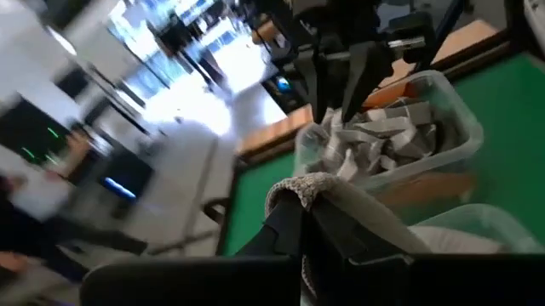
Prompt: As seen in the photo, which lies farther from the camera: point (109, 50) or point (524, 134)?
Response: point (109, 50)

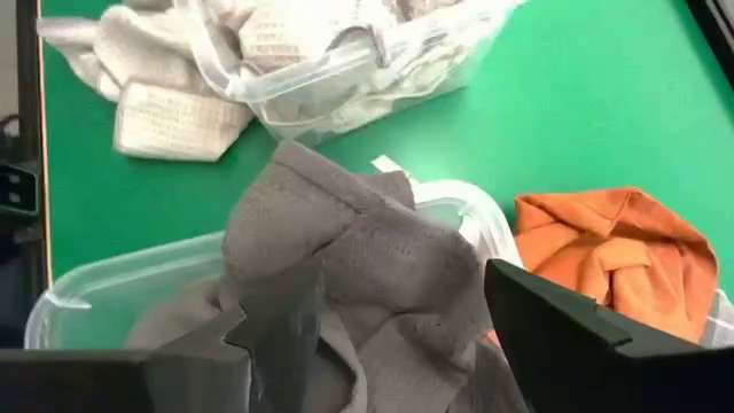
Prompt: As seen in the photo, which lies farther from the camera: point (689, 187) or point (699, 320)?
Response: point (689, 187)

